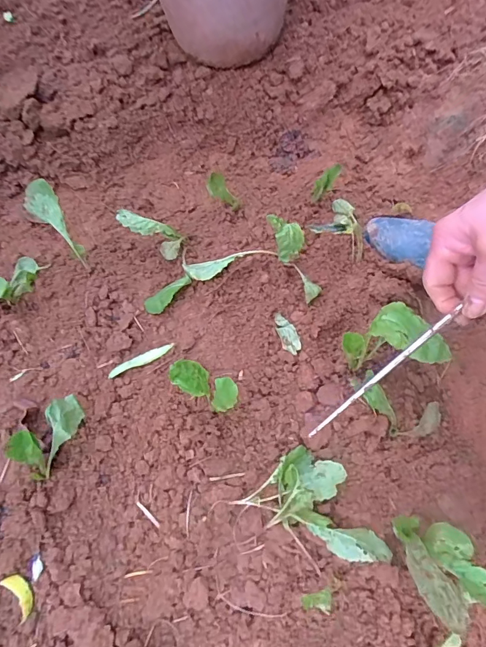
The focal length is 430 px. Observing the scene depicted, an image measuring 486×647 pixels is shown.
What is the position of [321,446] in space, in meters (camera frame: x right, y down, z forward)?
(0.105, 0.163, 0.566)

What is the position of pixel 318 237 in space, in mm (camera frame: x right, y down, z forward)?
(125, -143, 712)

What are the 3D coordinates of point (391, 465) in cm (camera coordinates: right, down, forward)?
(19.4, 18.7, 56.0)

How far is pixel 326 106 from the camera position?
89.9cm

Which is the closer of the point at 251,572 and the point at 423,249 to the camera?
the point at 251,572

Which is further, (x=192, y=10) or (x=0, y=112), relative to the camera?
(x=0, y=112)

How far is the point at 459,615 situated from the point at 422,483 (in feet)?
0.505

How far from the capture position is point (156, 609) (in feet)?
1.678

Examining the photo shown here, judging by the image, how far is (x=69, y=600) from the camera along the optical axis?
521mm

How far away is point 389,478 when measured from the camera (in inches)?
21.85

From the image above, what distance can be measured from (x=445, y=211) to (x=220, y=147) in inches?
19.04

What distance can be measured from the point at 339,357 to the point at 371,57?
635 mm

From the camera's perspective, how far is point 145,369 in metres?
0.648

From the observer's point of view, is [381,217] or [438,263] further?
[381,217]

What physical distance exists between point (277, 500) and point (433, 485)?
200 millimetres

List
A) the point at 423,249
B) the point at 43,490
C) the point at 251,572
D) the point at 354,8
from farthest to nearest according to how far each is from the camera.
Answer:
the point at 354,8 → the point at 423,249 → the point at 43,490 → the point at 251,572

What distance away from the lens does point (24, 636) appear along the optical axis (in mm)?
510

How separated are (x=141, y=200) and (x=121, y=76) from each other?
0.293 metres

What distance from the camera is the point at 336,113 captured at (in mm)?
901

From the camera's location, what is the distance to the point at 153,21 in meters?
0.991

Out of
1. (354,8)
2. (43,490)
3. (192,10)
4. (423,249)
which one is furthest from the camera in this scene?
(354,8)

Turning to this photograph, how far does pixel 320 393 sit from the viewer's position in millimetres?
601

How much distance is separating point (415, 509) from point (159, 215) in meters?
0.681
